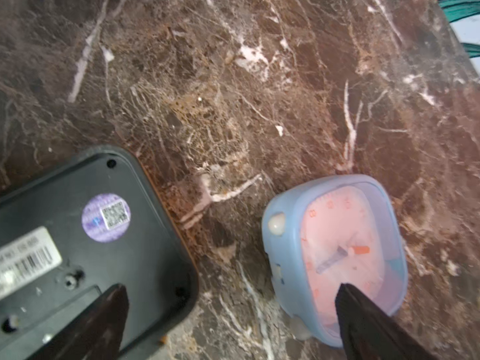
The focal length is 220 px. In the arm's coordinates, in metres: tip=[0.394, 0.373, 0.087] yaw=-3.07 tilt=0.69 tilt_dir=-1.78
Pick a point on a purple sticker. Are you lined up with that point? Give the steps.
Purple sticker: at (106, 214)
Where the gripper would land if lowered vertically: (209, 261)
Gap right in the image ≈ -0.061 m
Gap up in the image ≈ 0.029 m
Image right, in the arm's axes = (cos(yaw), sin(yaw)) = (cos(-3.07), sin(-3.07)) = (-0.997, -0.072)
Image up, in the arm's axes = (-sin(yaw), cos(yaw)) = (0.072, -0.997)
Move = gap right · image right + gap up · image up = -0.061 · (-0.997, -0.072) + 0.029 · (0.072, -0.997) = (0.063, -0.025) m
Goal = tip + move = (0.394, 0.373) + (0.063, -0.025) = (0.457, 0.348) m
Length of the move = √(0.063² + (-0.025)²) = 0.068 m
Lined up (within 0.02 m)? 0.068 ≥ 0.02, so no
